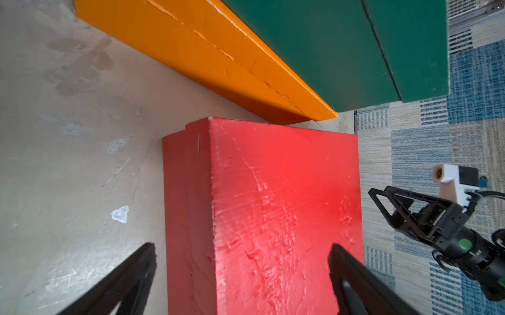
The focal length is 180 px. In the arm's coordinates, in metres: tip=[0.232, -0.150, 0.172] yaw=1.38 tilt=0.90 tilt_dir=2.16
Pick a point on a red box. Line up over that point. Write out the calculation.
Red box: pixel (263, 197)
Where the gripper would land: (156, 210)
Gap right in the image ≈ 0.060 m
Gap up in the image ≈ 0.019 m
Image right, in the arm's axes = (cos(yaw), sin(yaw)) = (cos(1.38), sin(1.38)) = (0.190, 0.982)
Image up, in the arm's axes = (-sin(yaw), cos(yaw)) = (-0.982, 0.190)
Move = gap right × image right + gap up × image up = 0.060 × (0.190, 0.982) + 0.019 × (-0.982, 0.190) = (-0.007, 0.063) m
New position = tip + move = (0.232, -0.150) + (-0.007, 0.063) = (0.225, -0.087) m
Length of the move = √((-0.007)² + 0.063²) = 0.063 m
Already lined up (within 0.02 m)? 0.063 ≥ 0.02, so no
